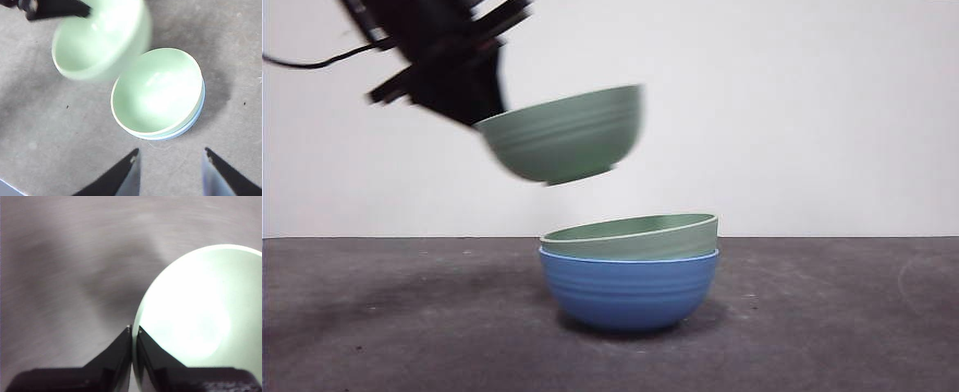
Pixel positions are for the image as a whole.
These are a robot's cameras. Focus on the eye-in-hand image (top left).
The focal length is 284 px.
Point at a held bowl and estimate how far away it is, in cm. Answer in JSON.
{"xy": [101, 28], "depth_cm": 46.7}
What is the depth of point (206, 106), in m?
0.435
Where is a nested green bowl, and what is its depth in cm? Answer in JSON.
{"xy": [155, 92], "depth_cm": 43.4}
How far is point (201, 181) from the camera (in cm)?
39.5
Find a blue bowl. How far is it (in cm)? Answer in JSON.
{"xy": [196, 116], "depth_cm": 38.0}
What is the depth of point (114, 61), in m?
0.358
